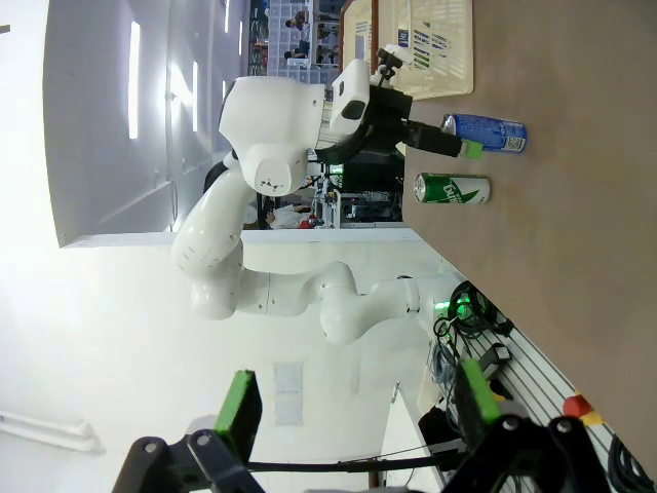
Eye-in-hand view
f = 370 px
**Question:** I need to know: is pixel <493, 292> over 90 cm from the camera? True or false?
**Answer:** False

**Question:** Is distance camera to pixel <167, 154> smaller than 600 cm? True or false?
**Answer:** True

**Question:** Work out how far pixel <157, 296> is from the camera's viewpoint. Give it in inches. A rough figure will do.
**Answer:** I'd say 72 in.

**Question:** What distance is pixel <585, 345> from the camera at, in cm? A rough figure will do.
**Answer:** The depth is 37 cm.

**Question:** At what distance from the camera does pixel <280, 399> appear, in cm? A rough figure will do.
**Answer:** The camera is 215 cm from pixel <280, 399>.

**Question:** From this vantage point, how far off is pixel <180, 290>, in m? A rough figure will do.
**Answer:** Looks like 1.84 m.

